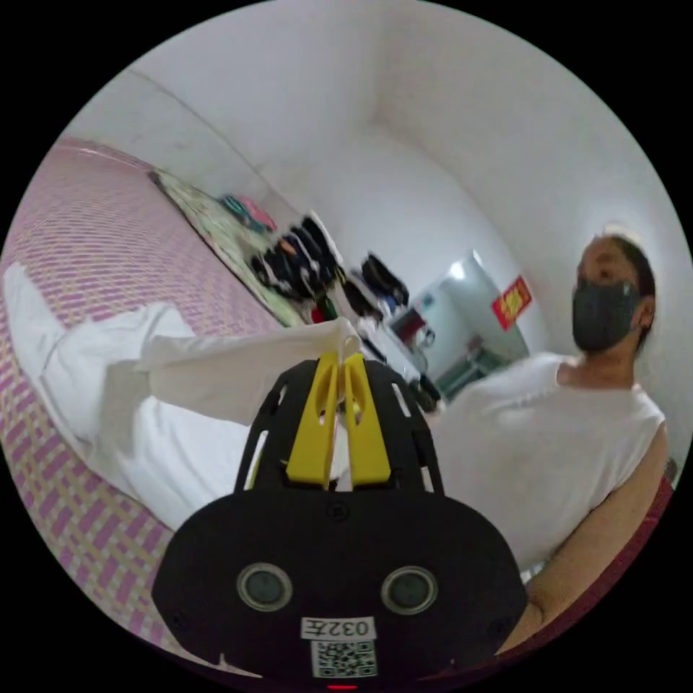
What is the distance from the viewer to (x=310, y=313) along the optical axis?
1.385 metres
